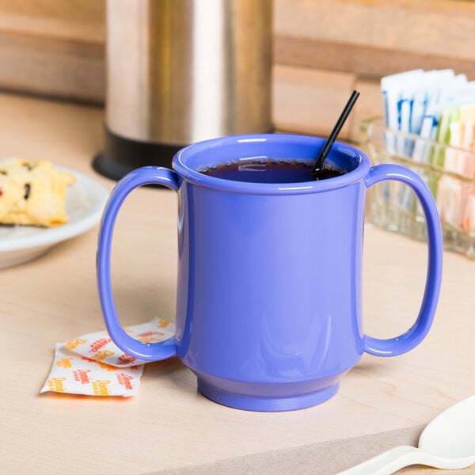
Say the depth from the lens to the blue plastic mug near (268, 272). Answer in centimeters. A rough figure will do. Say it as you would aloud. Fifty-four centimetres.
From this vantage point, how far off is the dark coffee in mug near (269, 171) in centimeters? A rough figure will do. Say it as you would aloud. Fifty-seven centimetres.
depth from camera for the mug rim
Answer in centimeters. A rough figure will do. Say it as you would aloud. Fifty-three centimetres.
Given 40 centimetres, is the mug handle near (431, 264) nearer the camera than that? No.
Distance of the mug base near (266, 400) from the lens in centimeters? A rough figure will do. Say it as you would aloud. Fifty-seven centimetres.
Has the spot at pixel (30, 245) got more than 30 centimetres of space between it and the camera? Yes.
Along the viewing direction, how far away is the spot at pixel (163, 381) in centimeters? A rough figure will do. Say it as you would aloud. Fifty-nine centimetres.
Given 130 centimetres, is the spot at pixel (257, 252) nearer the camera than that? Yes.
